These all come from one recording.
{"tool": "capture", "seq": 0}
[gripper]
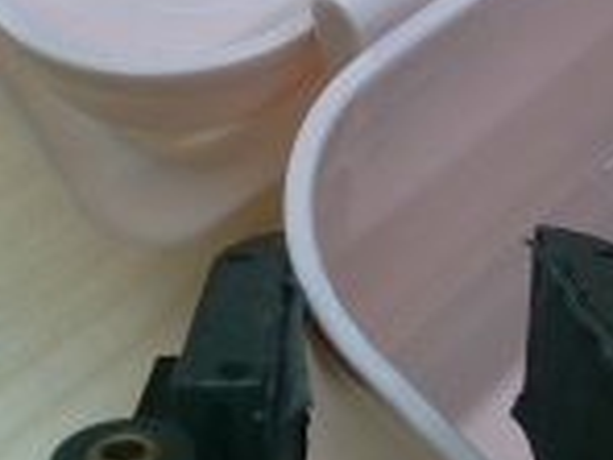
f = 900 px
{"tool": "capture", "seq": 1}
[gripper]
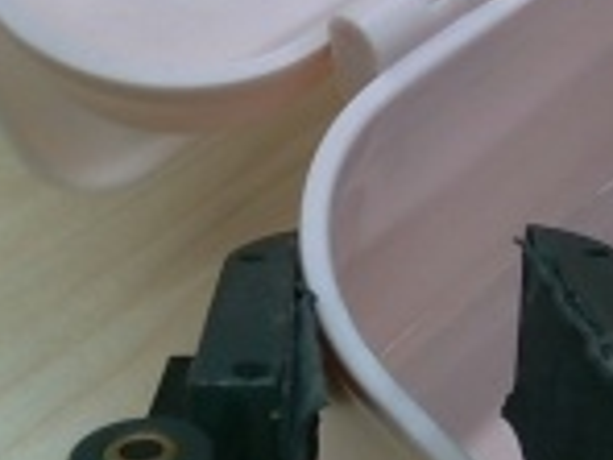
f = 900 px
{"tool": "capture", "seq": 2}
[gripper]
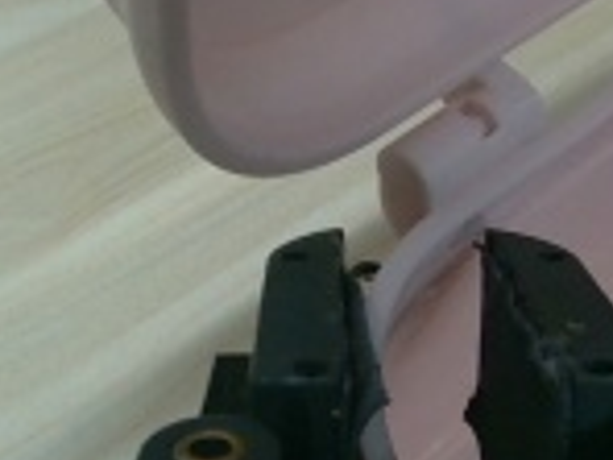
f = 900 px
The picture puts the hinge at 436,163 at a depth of 11 centimetres.
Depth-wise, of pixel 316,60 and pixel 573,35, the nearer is pixel 316,60.
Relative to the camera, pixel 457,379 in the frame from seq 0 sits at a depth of 22 centimetres.
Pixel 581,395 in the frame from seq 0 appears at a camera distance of 8 centimetres.
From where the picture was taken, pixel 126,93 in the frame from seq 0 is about 11 centimetres away.
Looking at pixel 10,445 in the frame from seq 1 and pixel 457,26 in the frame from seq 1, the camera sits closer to pixel 457,26 in the frame from seq 1.
